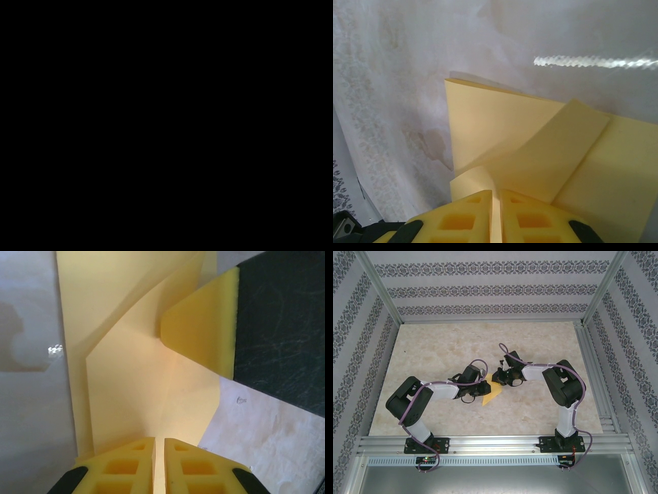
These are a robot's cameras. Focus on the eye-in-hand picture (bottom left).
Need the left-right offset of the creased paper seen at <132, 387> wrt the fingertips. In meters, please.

left: 0.014m

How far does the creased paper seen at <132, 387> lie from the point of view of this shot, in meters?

approx. 0.096m

